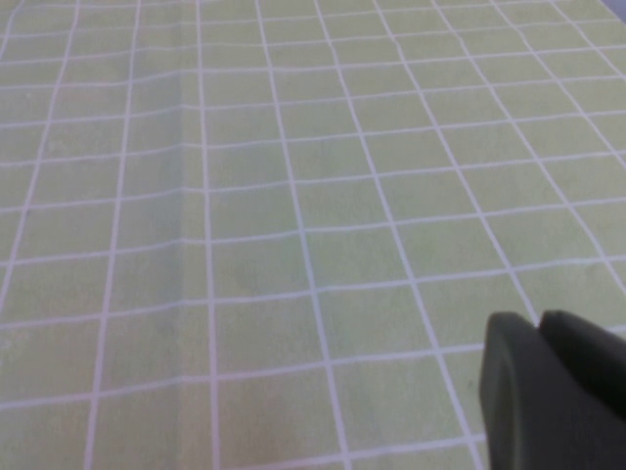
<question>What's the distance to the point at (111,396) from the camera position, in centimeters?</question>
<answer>About 24.4 centimeters.</answer>
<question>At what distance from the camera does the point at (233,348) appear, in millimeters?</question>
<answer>About 258 millimeters.</answer>
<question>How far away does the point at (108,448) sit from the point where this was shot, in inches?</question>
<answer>About 9.0 inches.</answer>
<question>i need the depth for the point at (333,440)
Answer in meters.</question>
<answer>About 0.228 meters.</answer>
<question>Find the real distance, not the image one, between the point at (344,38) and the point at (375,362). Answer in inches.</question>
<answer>About 11.2 inches.</answer>
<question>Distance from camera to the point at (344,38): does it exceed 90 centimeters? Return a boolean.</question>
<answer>False</answer>
